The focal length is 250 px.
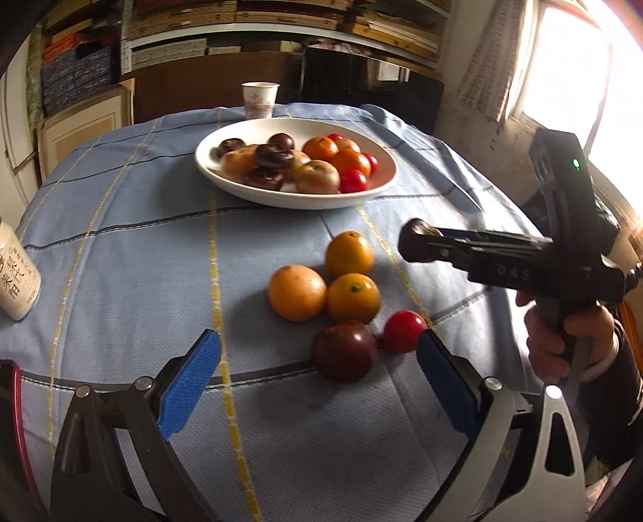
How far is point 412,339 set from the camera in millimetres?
147

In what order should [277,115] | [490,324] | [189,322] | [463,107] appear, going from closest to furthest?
[189,322] < [490,324] < [277,115] < [463,107]

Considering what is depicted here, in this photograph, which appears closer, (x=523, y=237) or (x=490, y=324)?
(x=523, y=237)

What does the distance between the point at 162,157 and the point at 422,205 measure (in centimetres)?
39.1

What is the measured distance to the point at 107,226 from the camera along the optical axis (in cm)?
19.6

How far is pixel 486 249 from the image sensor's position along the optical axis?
0.117m

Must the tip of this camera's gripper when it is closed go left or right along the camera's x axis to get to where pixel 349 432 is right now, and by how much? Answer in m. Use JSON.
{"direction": "right", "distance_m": 0.019}

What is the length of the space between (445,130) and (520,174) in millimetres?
635

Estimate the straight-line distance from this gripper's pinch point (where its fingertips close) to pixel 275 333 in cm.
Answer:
4.3

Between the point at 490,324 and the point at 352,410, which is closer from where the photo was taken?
the point at 352,410

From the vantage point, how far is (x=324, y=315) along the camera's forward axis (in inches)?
6.83

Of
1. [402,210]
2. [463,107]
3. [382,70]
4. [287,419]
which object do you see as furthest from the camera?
[463,107]

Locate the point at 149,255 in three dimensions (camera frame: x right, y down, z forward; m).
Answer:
(-0.150, -0.008, 0.183)

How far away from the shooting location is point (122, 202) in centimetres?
22.3

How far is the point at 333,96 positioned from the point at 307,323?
1.320 m

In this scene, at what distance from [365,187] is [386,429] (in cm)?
21.8

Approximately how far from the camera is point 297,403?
0.130m

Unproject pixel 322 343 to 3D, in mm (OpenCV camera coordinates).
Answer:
(2, 44, 131)

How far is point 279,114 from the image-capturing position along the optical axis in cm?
47.0

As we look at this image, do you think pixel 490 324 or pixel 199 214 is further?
pixel 199 214

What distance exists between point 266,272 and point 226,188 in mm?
94

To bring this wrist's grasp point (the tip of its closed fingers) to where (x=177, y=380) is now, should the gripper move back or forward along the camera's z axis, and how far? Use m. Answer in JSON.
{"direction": "back", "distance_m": 0.062}

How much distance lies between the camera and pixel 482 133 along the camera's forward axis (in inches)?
45.20

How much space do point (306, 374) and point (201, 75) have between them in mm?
1340

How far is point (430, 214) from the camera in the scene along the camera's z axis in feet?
0.963

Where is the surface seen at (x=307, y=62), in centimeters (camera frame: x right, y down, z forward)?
(-5.3, -100.1, 91.8)

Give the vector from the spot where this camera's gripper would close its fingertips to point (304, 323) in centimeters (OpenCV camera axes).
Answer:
(-0.9, 0.6, 3.8)
